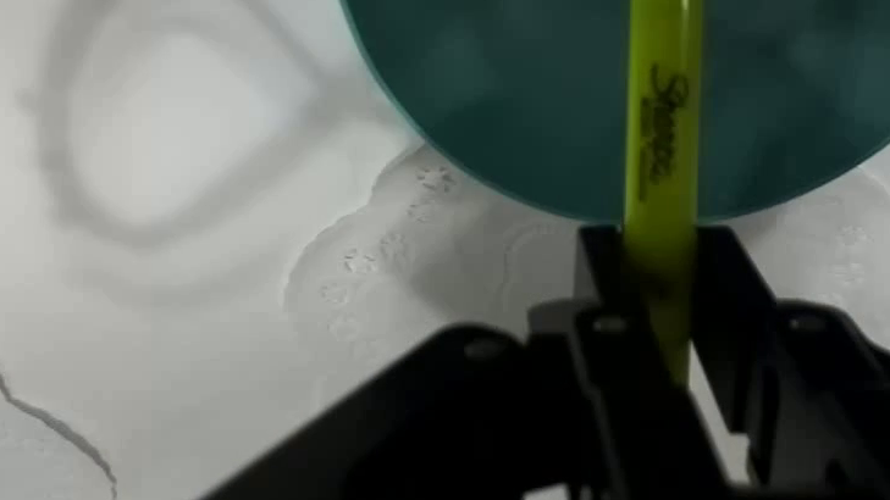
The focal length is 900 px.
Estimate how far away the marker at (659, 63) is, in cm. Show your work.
Real size ≈ 1.2 cm
Edges: (627, 63), (701, 65)
Apparent size = √((701 − 627)² + (65 − 63)²) = 74 px
Distance from the camera = focal length × real size ÷ apparent size = 900 × 1.2 ÷ 74 = 14.6 cm
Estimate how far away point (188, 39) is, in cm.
29.4
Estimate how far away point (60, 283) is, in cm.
34.1
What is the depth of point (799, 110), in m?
0.292
